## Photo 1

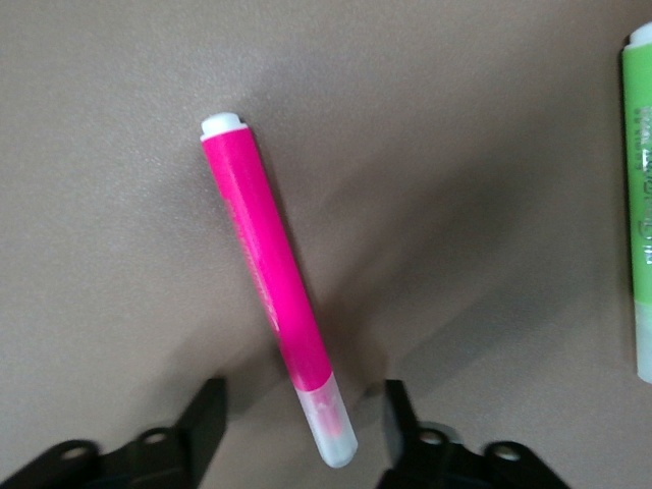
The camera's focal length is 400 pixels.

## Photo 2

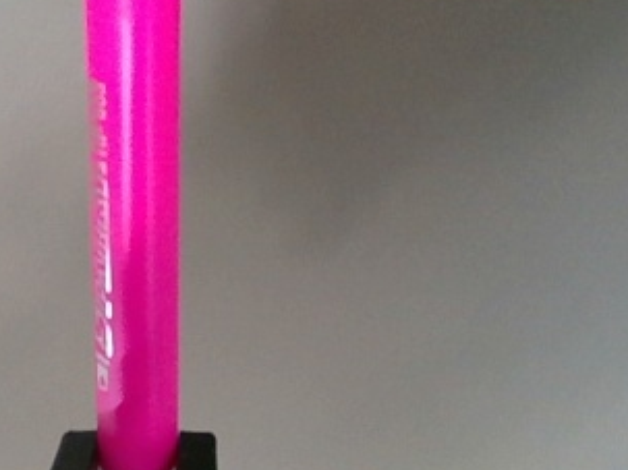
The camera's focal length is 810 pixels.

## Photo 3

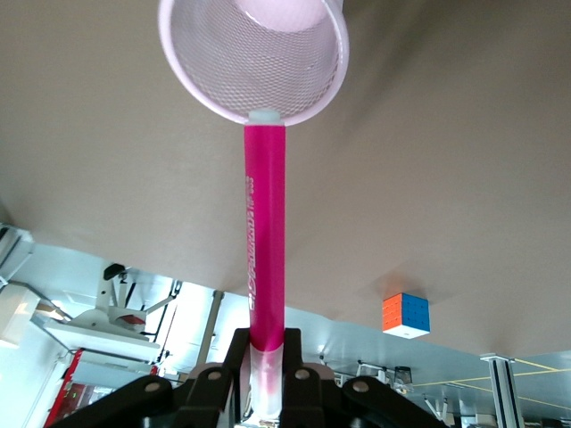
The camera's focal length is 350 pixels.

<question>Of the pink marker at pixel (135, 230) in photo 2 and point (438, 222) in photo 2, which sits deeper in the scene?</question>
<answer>point (438, 222) in photo 2</answer>
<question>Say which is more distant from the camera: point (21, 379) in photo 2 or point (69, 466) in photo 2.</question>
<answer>point (21, 379) in photo 2</answer>
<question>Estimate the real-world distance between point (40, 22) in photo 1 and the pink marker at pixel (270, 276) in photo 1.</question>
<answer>0.103 m</answer>
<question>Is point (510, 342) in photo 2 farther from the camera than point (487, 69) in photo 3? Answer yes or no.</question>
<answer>yes</answer>
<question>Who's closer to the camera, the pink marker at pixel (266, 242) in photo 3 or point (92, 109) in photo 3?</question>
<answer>the pink marker at pixel (266, 242) in photo 3</answer>
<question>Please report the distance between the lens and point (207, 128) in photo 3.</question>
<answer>0.335 m</answer>
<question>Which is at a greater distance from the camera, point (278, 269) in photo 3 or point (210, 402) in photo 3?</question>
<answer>point (278, 269) in photo 3</answer>
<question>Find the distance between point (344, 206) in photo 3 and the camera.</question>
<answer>0.414 m</answer>
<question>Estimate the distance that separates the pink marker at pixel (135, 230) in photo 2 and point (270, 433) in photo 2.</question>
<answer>0.216 m</answer>
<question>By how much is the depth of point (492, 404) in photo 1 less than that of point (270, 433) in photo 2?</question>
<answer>0.163 m</answer>
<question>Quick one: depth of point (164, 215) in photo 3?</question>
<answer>0.488 m</answer>
